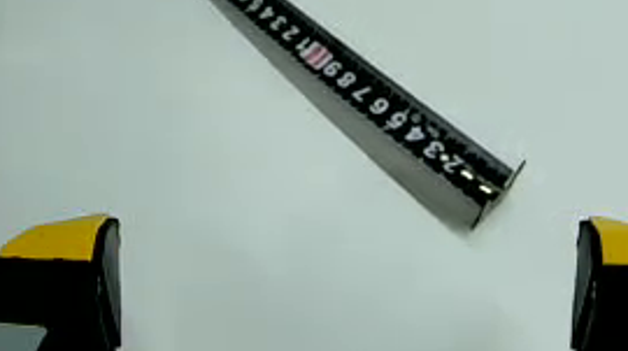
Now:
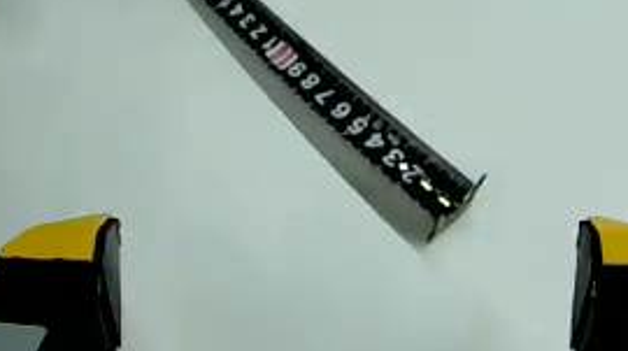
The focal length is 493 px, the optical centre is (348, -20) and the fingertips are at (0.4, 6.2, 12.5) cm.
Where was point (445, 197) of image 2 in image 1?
[486, 185]
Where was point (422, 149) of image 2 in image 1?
[460, 140]
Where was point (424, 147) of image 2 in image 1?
[463, 138]
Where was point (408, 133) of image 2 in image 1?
[447, 125]
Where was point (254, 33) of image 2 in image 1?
[287, 35]
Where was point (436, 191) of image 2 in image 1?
[477, 180]
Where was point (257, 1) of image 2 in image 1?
[287, 3]
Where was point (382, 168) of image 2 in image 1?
[424, 160]
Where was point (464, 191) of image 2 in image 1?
[504, 178]
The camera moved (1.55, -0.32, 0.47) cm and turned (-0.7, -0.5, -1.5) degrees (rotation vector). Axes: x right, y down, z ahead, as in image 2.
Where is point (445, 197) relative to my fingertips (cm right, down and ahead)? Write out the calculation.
In image 1: (486, 185)
Lens distortion: too large to triangulate
Estimated depth ≈ 15.9 cm
Right of the camera ≈ 3.4 cm
Down from the camera ≈ 7.6 cm
From the fingertips = (right, down, depth) - fingertips = (3.4, 7.6, 15.9) - (0.4, 6.2, 12.5) = (3.0, 1.4, 3.4) cm
Would the fingertips close on that exact spot? no
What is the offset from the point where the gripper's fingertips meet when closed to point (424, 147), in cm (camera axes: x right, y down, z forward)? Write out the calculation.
In image 1: (463, 138)
Lens distortion: small
Without the rotation = (463, 138) rotated by (0.7, 0.5, 1.5) degrees = (463, 135)
Parallax in x = 463 - 424 = 39 px
Pixels from centre = 463 - 348 = 115 px
Depth = (focal length · move right - pixels from centre · move ahead) / parallax = (493 · 1.55 - 115 · 0.47) / 39 = (764.15 - 54.05) / 39 = 710.1 / 39 = 18.2 cm
Right of the camera ≈ 2.9 cm
Down from the camera ≈ 6.5 cm
From the fingertips = (right, down, depth) - fingertips = (2.9, 6.5, 18.2) - (0.4, 6.2, 12.5) = (2.5, 0.3, 5.7) cm
Would the fingertips close on that exact spot? no
